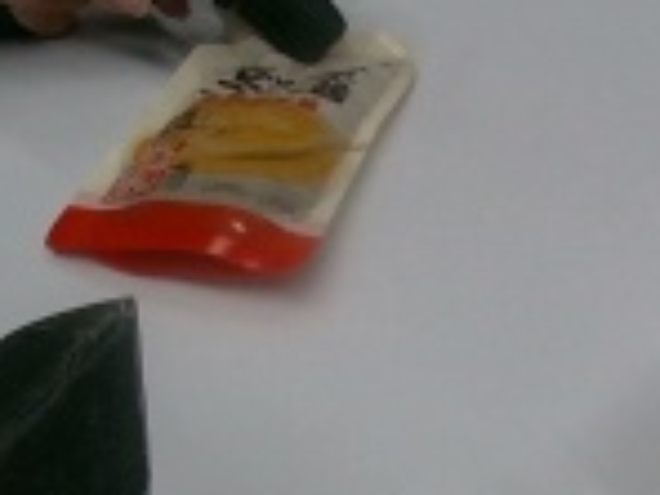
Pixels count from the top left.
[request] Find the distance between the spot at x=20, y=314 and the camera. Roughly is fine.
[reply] 0.31m
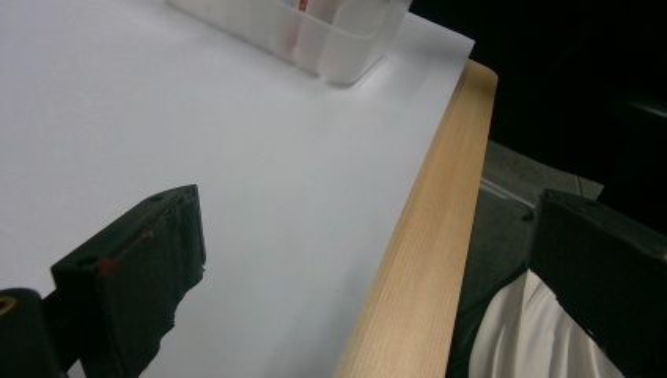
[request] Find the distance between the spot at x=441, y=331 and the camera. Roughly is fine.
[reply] 0.20m
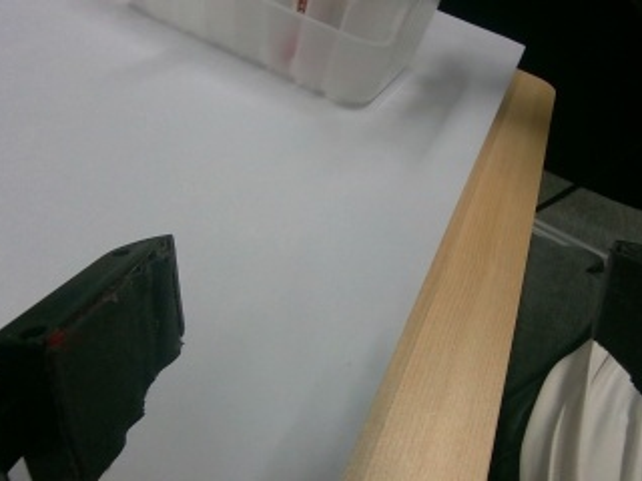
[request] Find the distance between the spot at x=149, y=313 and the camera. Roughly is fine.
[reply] 0.08m
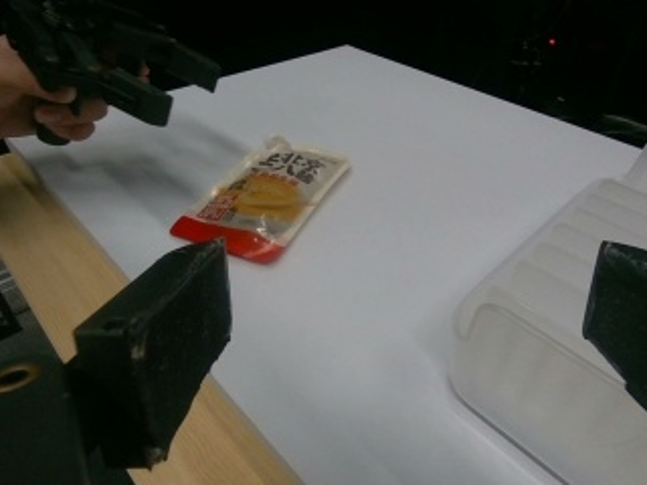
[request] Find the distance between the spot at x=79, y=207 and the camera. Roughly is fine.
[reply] 0.39m
